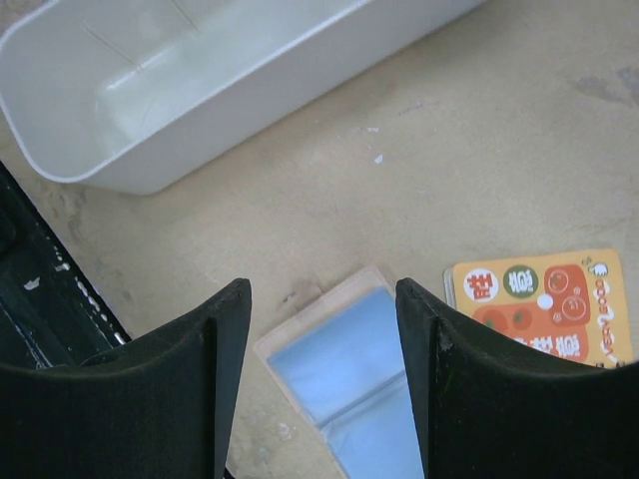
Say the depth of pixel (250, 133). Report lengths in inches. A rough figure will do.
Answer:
Looks like 11 inches.
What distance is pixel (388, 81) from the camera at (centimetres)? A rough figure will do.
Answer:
Depth: 28 centimetres.
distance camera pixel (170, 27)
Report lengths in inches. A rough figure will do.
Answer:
I'd say 11 inches.
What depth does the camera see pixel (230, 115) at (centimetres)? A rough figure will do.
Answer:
23 centimetres, roughly.
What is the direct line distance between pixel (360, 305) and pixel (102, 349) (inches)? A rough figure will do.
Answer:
Roughly 8 inches in a straight line.
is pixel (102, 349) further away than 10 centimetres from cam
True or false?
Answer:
True.
